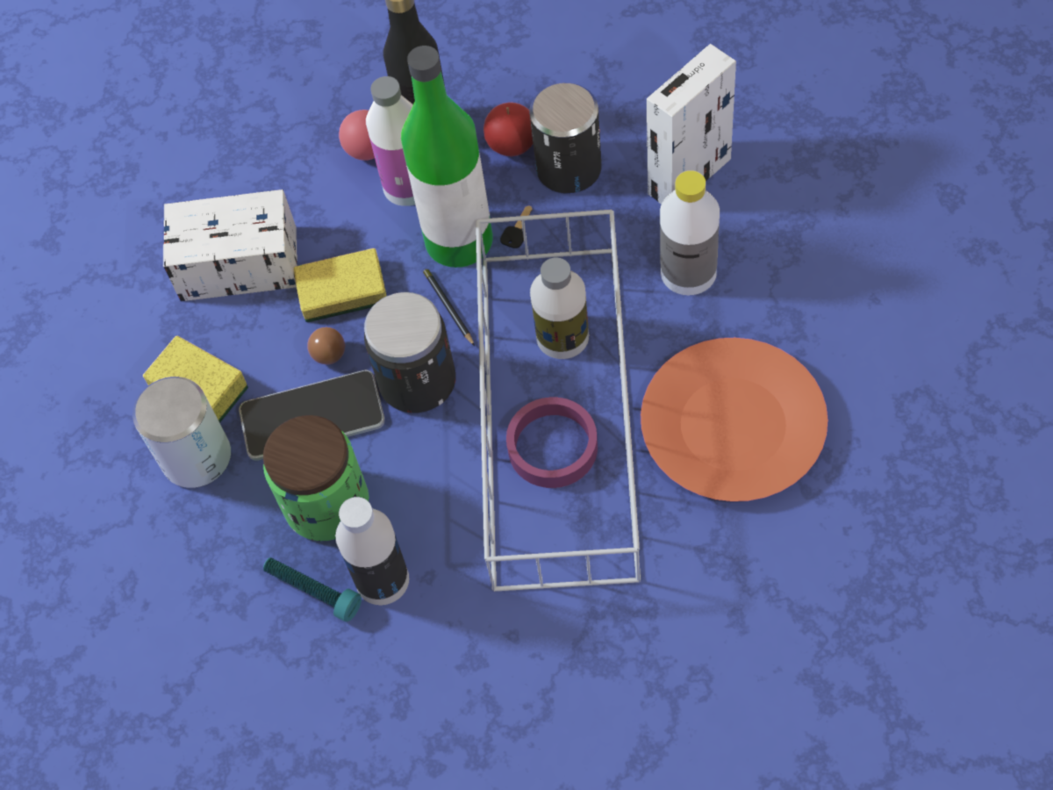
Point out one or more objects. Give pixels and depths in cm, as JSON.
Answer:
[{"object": "bottle", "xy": [371, 552], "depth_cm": 149.0}, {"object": "box", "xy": [691, 121], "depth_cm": 168.6}]

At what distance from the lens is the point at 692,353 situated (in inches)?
66.26

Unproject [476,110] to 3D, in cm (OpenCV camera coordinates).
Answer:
(-5.8, -33.1, 188.3)

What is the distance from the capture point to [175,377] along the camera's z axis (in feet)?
5.273

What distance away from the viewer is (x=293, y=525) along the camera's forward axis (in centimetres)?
161.2

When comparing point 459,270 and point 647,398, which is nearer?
point 647,398

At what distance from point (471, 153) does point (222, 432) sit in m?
0.381

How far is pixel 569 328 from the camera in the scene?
5.450ft

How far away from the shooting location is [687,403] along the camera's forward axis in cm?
166.9

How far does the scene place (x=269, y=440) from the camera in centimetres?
155.6

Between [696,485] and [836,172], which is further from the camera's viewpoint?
[836,172]

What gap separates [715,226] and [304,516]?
507mm

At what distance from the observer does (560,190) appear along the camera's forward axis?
180.6 centimetres

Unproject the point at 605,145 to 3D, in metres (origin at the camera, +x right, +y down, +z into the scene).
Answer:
(0.089, -0.284, 1.844)

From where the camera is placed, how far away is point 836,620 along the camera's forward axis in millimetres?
1547

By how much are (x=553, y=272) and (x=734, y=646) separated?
1.333 feet

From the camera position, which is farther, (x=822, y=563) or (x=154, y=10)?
(x=154, y=10)

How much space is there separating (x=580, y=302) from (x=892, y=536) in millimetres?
386
